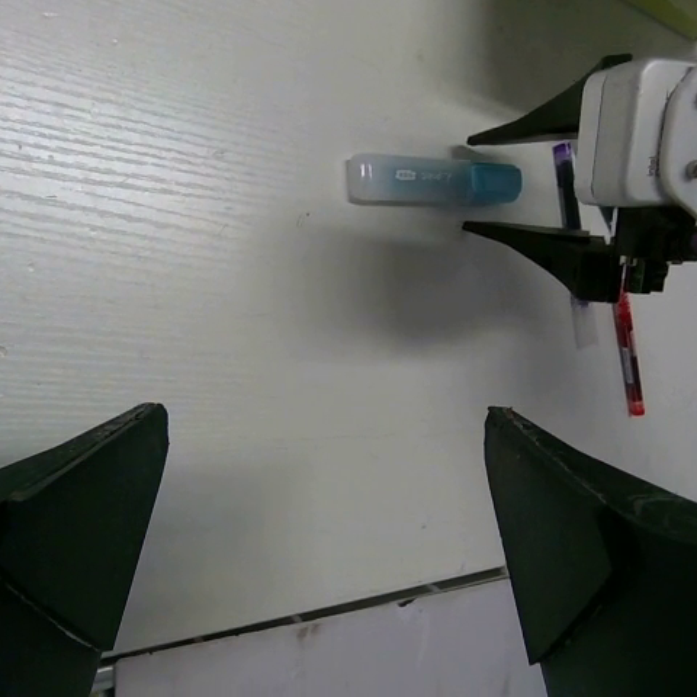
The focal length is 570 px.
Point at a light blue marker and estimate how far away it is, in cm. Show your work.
Position in the image: (378, 177)
Edges: (434, 205), (435, 160)
Apparent span = √((435 − 434)² + (205 − 160)²) = 45 px
True span ≈ 2.4 cm
Depth = focal length × true span ÷ apparent span = 570 × 2.4 ÷ 45 = 30.4 cm
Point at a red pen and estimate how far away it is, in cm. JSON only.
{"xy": [639, 410], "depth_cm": 44.8}
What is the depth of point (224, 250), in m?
0.263
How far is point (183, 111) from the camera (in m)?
0.248
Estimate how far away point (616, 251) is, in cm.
22.7
